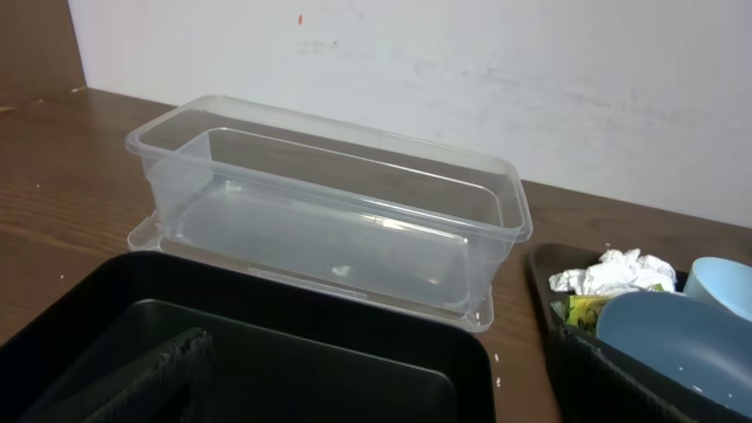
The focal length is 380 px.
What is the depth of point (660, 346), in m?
0.321
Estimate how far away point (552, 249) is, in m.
0.437
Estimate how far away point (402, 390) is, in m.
0.265
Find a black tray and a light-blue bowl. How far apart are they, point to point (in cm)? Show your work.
Black tray: at (327, 358), depth ≈ 27.7 cm
Light-blue bowl: at (679, 334), depth ≈ 32.2 cm
Offset across the image ≈ 29.4 cm
Depth offset = 32.2 - 27.7 = 4.5 cm
Straight-line distance = sqrt(offset across the image^2 + depth offset^2) = sqrt(29.4^2 + 4.5^2) = 29.7 cm
